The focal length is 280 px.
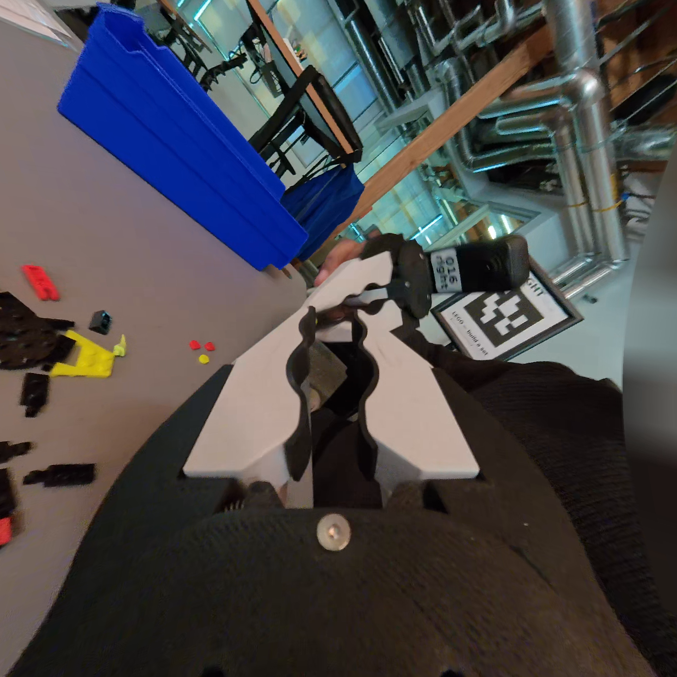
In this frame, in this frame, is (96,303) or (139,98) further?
(139,98)

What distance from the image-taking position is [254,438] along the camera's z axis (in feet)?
0.23

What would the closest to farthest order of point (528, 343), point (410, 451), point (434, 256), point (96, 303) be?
point (410, 451) < point (96, 303) < point (434, 256) < point (528, 343)

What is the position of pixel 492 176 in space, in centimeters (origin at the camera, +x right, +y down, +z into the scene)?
(211.7, -223.3, 391.5)

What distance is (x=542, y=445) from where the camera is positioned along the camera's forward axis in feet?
0.89

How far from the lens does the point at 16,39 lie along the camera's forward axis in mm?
298

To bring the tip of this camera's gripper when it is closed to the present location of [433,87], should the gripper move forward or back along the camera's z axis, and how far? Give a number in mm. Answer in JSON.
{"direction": "forward", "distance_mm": 3678}

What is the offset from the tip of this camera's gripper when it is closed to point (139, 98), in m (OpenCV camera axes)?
(-0.198, -0.225, 0.131)

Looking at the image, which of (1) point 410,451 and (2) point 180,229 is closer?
(1) point 410,451

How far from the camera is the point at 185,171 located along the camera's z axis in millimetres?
338

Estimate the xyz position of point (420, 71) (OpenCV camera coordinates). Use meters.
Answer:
(1.199, -3.902, 4.155)

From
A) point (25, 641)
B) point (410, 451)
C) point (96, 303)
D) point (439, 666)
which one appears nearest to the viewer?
point (439, 666)

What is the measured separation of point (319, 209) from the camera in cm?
185.1

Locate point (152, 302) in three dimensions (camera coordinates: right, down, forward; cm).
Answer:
(-15.2, -3.0, 23.2)

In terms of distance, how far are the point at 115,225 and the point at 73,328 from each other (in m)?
0.13

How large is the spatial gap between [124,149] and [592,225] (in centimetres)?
337.0

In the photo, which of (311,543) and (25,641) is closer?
(311,543)

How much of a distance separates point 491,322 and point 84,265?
899mm

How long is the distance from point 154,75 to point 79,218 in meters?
0.17

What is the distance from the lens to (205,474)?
63mm

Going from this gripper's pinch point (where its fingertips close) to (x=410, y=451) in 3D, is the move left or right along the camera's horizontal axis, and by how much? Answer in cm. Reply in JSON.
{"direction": "right", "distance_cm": 1.7}

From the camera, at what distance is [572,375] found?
353 millimetres

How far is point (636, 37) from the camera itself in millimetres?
2215

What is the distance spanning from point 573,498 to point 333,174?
186.6cm

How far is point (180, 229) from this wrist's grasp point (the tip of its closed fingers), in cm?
28.6

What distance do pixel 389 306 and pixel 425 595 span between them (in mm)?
203

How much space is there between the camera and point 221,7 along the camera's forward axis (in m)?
5.00
